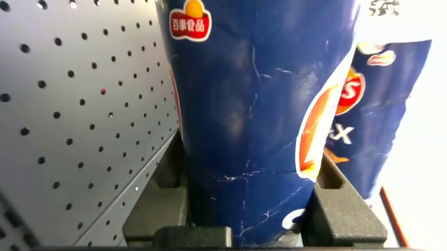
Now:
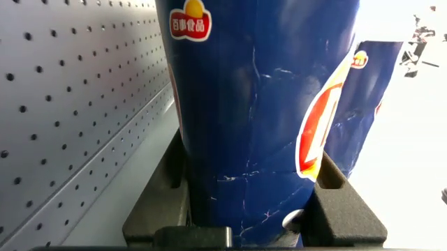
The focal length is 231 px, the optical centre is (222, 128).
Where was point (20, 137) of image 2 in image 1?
[123, 124]
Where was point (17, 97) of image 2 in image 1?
[121, 96]
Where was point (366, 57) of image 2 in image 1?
[393, 56]
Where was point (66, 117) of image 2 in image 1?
[148, 110]
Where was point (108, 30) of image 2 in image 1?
hidden
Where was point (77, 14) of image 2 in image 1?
[154, 29]
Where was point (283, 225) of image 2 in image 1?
on the gripper
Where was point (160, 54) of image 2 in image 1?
hidden
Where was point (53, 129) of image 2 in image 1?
[141, 119]
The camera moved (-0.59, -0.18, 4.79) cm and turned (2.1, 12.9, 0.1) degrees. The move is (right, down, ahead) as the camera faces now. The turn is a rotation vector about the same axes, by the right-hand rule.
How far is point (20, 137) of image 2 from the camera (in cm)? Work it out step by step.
Match in image 1: (123, 124)
Lens distortion: small
With the camera's turn undone = (123, 124) rotated by (-2.1, -12.9, -0.1) degrees = (54, 133)
Parallax in x = 54 - 20 = 34 px
Pixels from centre = 54 - 222 = -168 px
Depth = (focal length × move right - pixels from centre × move ahead) / parallax = (231 × (-0.59) - (-168) × 4.79) / 34 = (-136.29 - (-804.72)) / 34 = 668.43 / 34 = 19.7 cm
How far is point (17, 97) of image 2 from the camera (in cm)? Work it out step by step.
Match in image 1: (121, 96)
Lens distortion: small
With the camera's turn undone = (121, 96) rotated by (-2.1, -12.9, -0.1) degrees = (52, 101)
Parallax in x = 52 - 17 = 35 px
Pixels from centre = 52 - 222 = -170 px
Depth = (focal length × move right - pixels from centre × move ahead) / parallax = (231 × (-0.59) - (-170) × 4.79) / 35 = (-136.29 - (-814.3)) / 35 = 678.01 / 35 = 19.4 cm
